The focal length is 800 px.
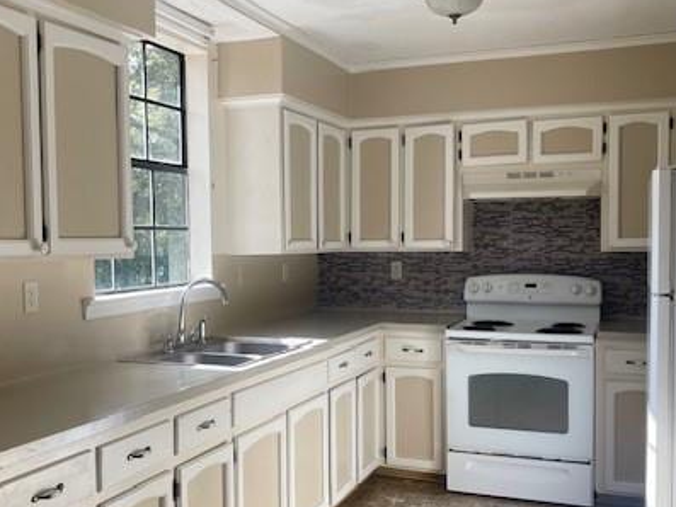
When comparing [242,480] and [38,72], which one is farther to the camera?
[242,480]

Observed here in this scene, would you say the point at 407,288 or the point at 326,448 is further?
the point at 407,288

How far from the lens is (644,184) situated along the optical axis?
14.2 ft

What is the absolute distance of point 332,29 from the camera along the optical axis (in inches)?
160

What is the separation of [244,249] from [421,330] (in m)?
1.14

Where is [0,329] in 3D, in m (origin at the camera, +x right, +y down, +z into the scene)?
(-1.06, 0.24, 2.47)

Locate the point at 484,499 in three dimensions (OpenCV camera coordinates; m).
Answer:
(0.76, 1.29, 4.21)

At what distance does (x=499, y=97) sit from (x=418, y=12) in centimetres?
99

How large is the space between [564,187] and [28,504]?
3.38m

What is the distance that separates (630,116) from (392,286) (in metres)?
1.69

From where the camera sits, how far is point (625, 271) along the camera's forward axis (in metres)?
4.63

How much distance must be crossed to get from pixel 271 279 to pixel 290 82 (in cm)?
112

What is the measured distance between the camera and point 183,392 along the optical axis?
242 cm

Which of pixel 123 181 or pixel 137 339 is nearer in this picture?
pixel 123 181

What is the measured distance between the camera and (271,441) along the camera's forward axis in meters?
3.11

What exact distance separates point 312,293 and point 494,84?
5.51ft

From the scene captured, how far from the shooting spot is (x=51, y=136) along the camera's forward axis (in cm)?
227

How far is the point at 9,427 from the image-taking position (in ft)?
6.27

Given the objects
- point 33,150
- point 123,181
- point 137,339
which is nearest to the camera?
point 33,150

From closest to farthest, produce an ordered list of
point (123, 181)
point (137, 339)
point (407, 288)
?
point (123, 181)
point (137, 339)
point (407, 288)

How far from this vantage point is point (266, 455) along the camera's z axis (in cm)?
307

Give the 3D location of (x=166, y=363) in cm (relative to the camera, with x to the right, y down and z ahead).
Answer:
(-65, 41, 298)

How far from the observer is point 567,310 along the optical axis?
15.0ft
